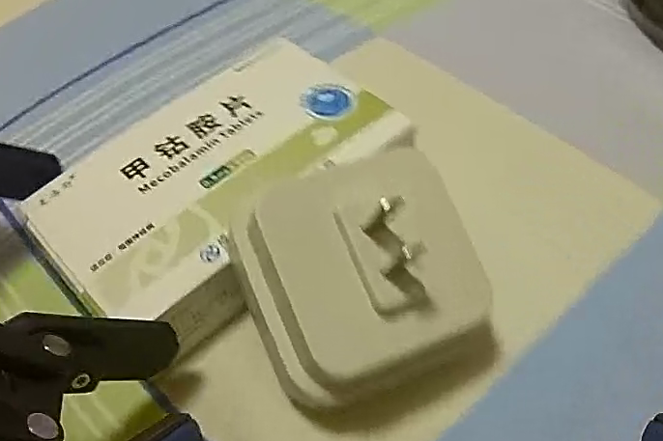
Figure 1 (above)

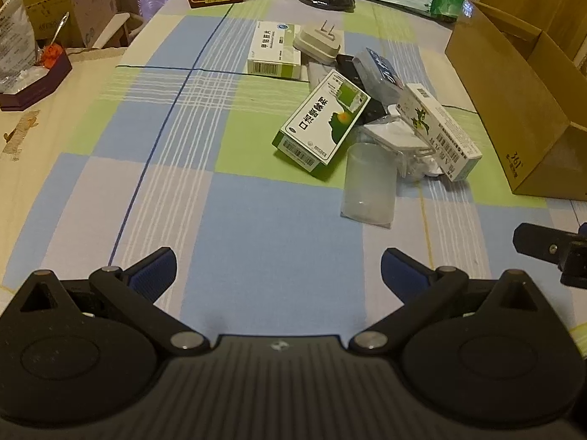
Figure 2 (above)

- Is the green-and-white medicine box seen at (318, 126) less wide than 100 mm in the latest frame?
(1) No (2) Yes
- 2
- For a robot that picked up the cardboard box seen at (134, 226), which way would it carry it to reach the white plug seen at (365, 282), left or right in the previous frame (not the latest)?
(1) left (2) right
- 2
